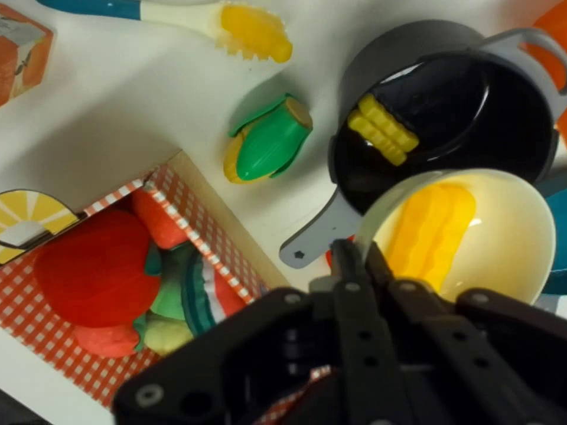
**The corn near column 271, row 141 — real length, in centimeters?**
7.7cm.

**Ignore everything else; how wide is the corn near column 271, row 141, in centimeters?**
4.2cm.

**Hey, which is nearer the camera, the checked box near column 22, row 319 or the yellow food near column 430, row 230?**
The yellow food.

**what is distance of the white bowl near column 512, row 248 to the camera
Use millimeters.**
181mm.

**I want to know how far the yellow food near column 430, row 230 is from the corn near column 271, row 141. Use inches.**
5.5in.

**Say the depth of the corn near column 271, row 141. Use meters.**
0.290m.

